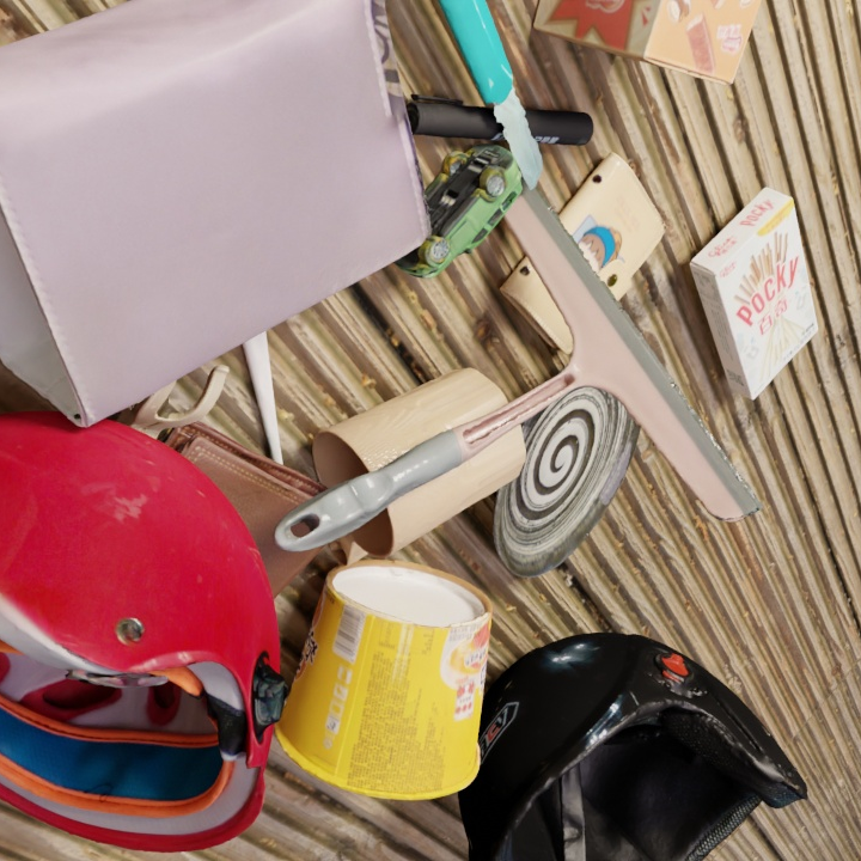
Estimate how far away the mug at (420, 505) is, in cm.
68.2
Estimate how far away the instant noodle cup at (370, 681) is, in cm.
70.7
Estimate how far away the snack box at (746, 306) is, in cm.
83.9
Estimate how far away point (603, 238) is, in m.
0.715
